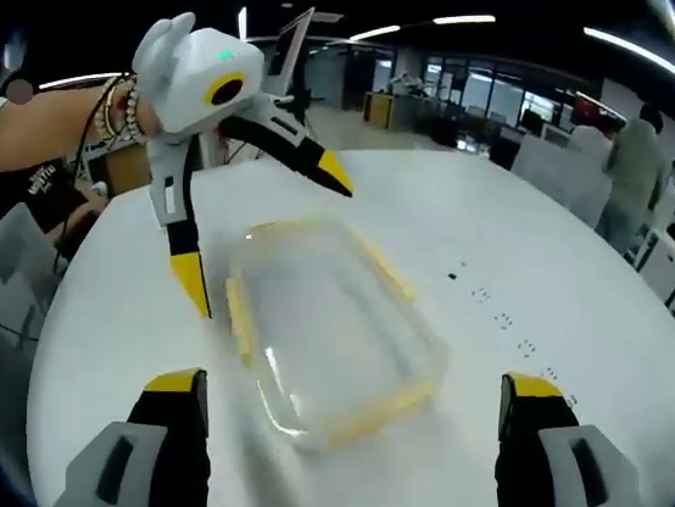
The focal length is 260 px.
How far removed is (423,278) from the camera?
0.921ft

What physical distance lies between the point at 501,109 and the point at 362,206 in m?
5.03

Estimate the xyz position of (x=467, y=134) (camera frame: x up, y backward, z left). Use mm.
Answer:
(2224, -3972, -2360)

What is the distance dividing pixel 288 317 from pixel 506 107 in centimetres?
525.3

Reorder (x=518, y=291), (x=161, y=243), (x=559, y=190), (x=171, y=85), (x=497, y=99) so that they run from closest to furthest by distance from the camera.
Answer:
(x=171, y=85), (x=518, y=291), (x=161, y=243), (x=559, y=190), (x=497, y=99)

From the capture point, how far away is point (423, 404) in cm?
16.8

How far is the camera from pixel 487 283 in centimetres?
27.7

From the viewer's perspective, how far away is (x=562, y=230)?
0.42m

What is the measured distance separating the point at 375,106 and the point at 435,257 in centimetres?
508.5

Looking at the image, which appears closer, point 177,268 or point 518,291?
point 177,268

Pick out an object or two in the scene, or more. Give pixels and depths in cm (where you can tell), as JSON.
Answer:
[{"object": "clear plastic food container", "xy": [327, 321]}, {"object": "white table", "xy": [461, 222], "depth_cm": 39.2}]

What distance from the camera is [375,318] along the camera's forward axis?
0.773 ft

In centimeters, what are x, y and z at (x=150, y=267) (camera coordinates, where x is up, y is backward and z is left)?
(-1.6, -27.7, 24.9)

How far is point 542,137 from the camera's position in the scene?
1.45 m

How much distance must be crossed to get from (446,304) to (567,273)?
10.64 inches

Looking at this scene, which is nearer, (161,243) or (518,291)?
(518,291)

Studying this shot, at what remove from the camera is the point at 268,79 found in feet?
2.09

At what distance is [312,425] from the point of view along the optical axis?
15.5 cm
